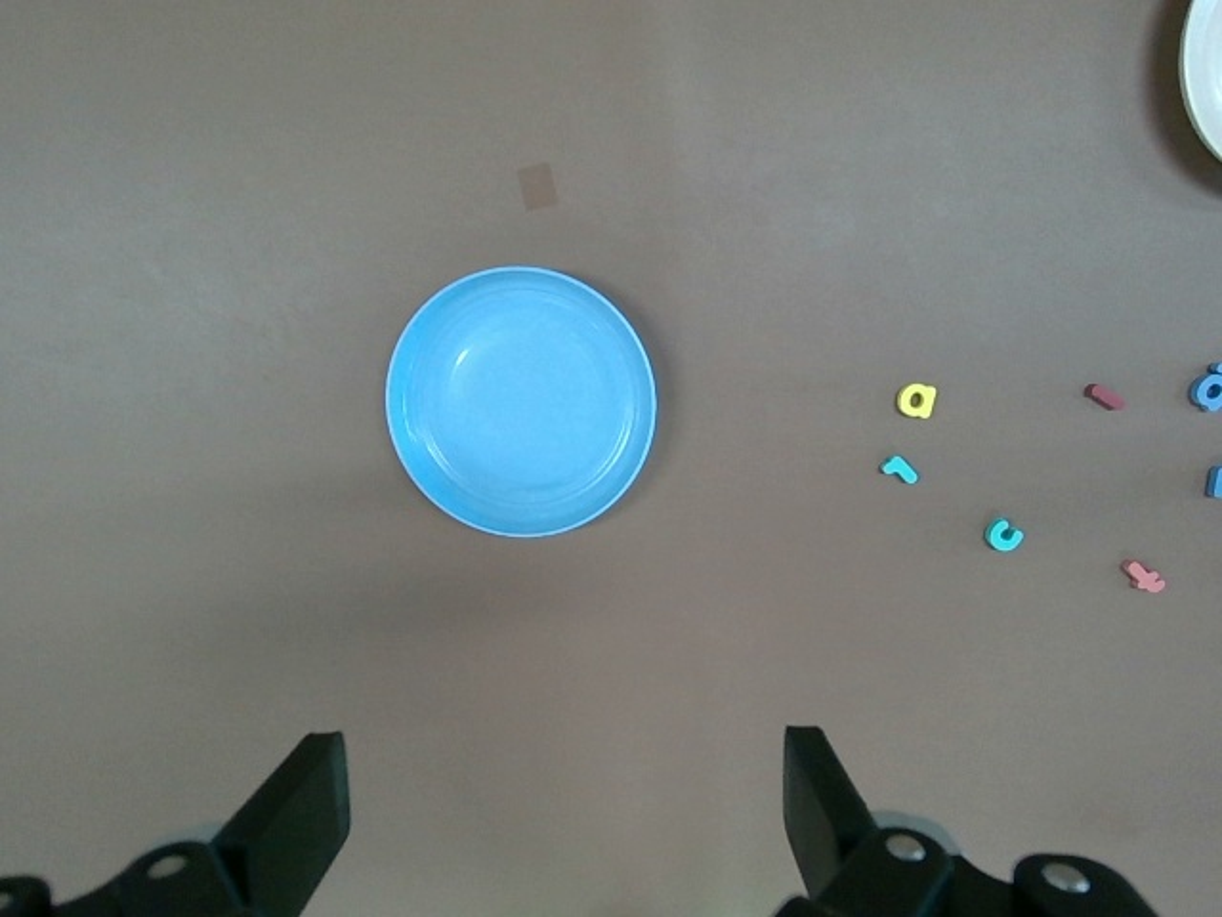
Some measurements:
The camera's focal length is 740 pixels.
Input: Determine whether the blue plate near (520, 381) is narrower than 500 millimeters.
Output: Yep.
Input: what depth is the blue plate near (520, 381) at
In mm, please. Leave out the unit.
Output: 555
